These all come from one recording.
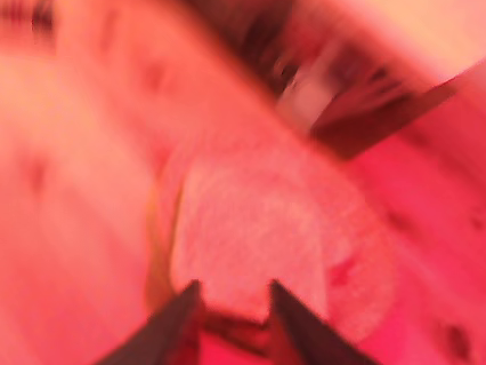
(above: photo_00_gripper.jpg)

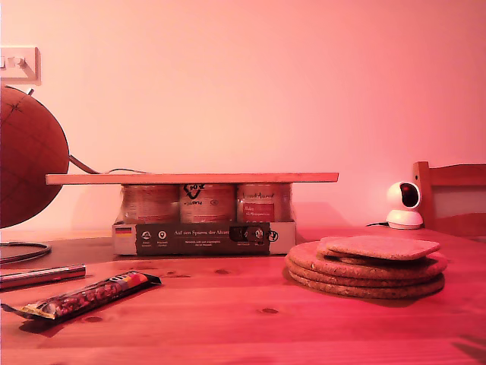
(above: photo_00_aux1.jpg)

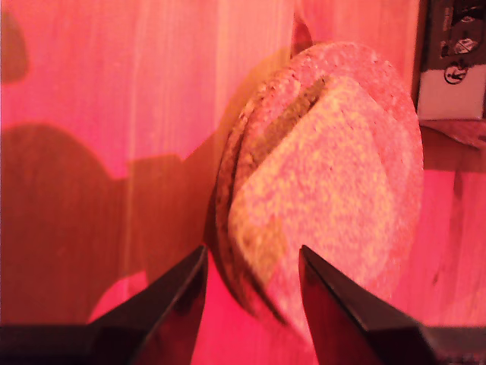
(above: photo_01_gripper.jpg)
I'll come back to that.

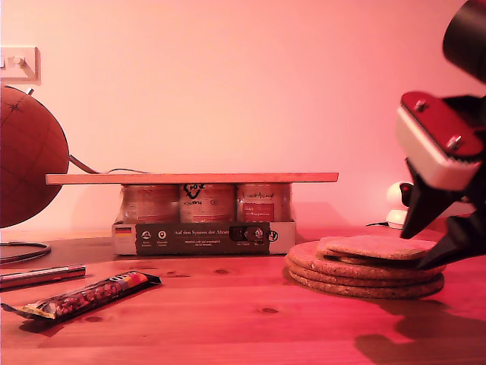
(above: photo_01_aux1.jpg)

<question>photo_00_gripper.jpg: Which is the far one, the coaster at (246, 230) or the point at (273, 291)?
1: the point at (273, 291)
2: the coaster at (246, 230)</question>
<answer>2: the coaster at (246, 230)</answer>
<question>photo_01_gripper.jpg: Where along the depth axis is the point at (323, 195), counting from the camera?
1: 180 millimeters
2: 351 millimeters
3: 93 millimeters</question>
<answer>1: 180 millimeters</answer>
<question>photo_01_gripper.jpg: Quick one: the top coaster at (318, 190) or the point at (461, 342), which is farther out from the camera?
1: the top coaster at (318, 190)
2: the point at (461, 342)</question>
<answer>1: the top coaster at (318, 190)</answer>
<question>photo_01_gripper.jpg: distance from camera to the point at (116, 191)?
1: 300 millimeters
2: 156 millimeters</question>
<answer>2: 156 millimeters</answer>
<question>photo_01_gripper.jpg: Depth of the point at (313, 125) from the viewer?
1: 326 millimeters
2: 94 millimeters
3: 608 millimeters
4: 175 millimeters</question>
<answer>4: 175 millimeters</answer>
